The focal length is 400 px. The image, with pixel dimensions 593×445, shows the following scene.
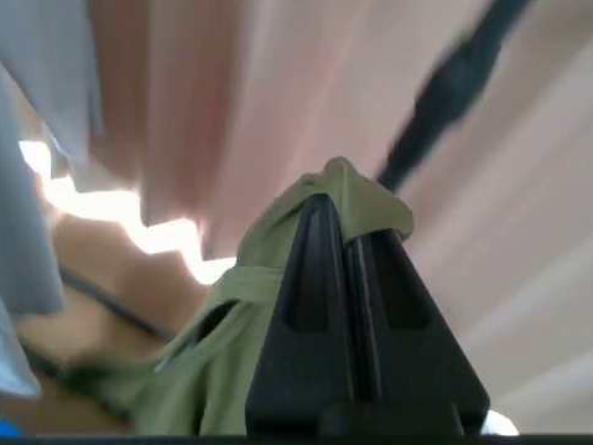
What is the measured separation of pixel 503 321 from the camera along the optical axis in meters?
0.696

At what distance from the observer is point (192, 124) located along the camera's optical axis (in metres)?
0.648

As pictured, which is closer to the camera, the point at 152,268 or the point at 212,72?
the point at 212,72

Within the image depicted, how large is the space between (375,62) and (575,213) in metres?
0.334

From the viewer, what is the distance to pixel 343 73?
1.645 ft

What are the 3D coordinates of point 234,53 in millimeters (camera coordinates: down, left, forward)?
(-226, 82, 536)

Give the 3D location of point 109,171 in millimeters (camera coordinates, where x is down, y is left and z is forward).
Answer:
(-104, 381, 826)

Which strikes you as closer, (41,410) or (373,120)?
(373,120)

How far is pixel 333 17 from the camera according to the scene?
18.15 inches

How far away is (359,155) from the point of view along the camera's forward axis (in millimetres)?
570

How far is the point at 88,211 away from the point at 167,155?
1.119ft

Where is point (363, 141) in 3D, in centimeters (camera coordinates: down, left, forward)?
(-11.2, -9.4, 55.4)

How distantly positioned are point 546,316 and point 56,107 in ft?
2.935

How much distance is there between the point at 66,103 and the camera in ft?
2.241

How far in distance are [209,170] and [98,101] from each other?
22.7 cm

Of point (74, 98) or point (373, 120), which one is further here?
point (74, 98)

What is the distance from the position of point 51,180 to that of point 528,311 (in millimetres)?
1038

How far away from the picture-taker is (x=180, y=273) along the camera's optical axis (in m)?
0.889

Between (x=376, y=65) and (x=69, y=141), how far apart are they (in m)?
0.587

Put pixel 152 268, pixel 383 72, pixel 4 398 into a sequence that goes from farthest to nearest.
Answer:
pixel 152 268 > pixel 4 398 > pixel 383 72

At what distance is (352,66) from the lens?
491 millimetres

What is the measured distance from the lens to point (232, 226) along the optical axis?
78.1cm

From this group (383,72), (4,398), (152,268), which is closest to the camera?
(383,72)
